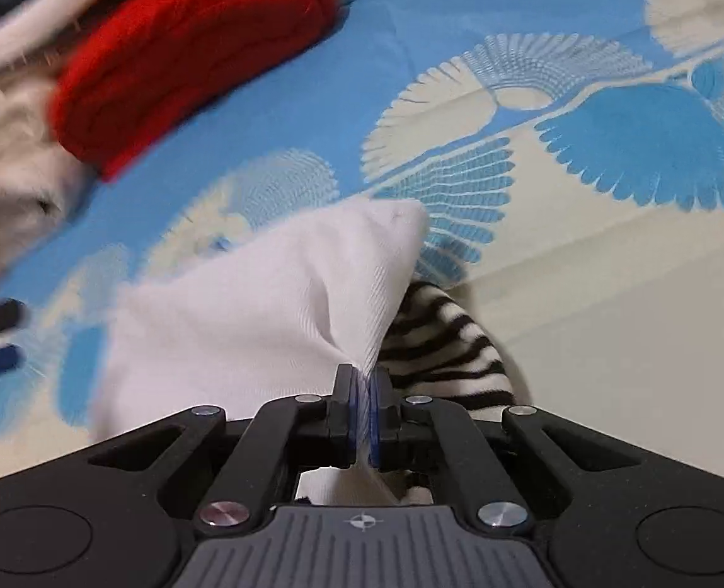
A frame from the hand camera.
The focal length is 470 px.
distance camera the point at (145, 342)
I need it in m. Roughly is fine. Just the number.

0.26

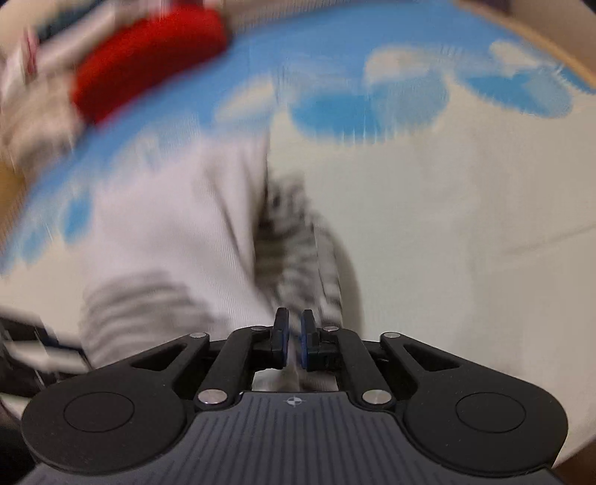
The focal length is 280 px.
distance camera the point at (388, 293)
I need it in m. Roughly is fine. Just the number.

0.23

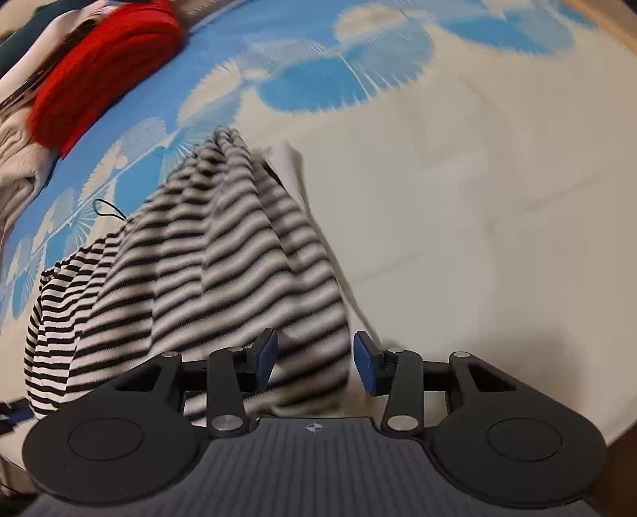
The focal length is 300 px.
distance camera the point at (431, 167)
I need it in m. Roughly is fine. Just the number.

0.23

